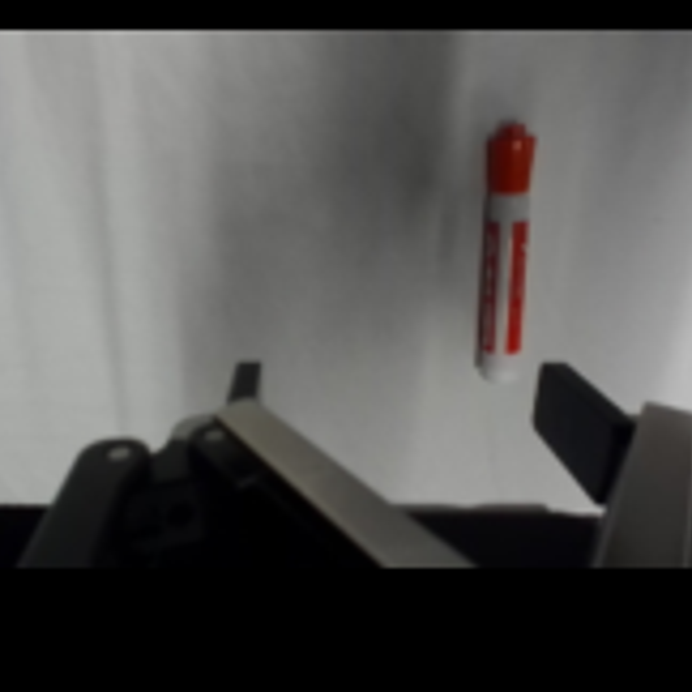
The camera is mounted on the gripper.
the red pen located at (501, 245) depth ... 24.4 cm
camera depth of pixel (407, 266) ... 25.7 cm
real distance pixel (382, 108) to the red pen located at (501, 245) ... 8.3 cm
